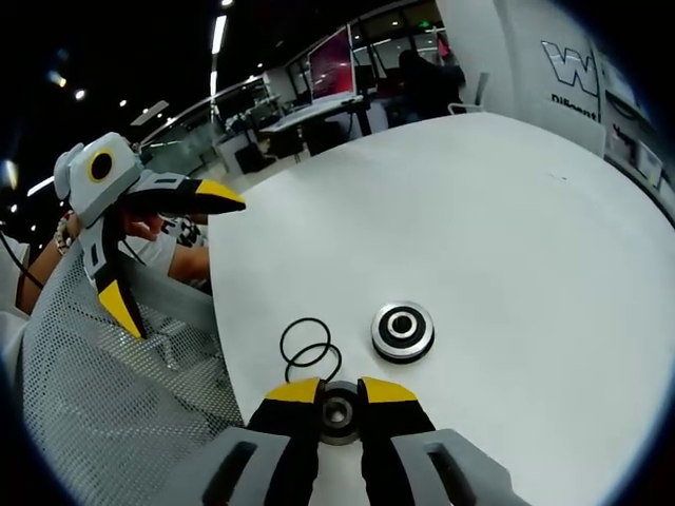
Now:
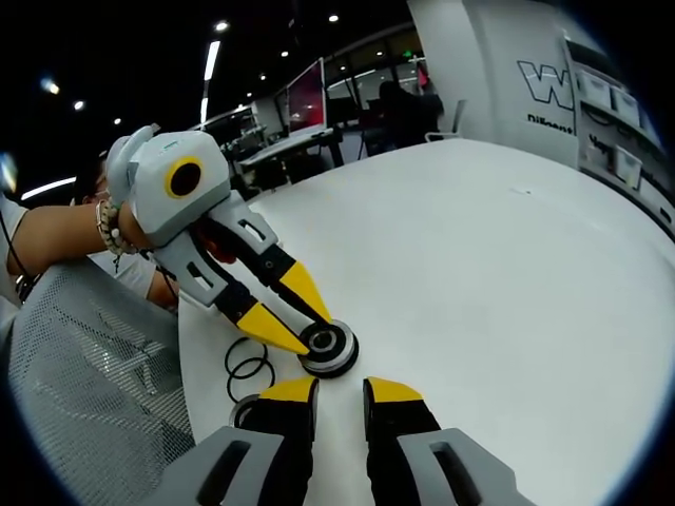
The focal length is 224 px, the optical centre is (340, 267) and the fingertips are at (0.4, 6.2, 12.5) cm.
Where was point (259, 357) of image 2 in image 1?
[323, 343]
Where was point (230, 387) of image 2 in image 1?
[289, 376]
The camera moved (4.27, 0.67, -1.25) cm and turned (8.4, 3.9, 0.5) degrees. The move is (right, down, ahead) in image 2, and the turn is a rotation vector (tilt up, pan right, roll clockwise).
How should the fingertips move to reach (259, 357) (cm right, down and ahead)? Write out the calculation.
Same point in image 1: (323, 343)
Lens distortion: too large to triangulate
Depth by eye ≈ 16.7 cm
Right of the camera ≈ -6.7 cm
Down from the camera ≈ 7.5 cm
From the fingertips = (right, down, depth) - fingertips = (-6.7, 7.5, 16.7) - (0.4, 6.2, 12.5) = (-7.1, 1.3, 4.2) cm
Is that point where the fingertips would close? no
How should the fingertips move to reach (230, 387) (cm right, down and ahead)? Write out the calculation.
Same point in image 1: (289, 376)
Lens distortion: too large to triangulate
Depth by eye ≈ 14.8 cm
Right of the camera ≈ -9.0 cm
Down from the camera ≈ 9.8 cm
From the fingertips = (right, down, depth) - fingertips = (-9.0, 9.8, 14.8) - (0.4, 6.2, 12.5) = (-9.4, 3.6, 2.3) cm
Is that point where the fingertips would close? no
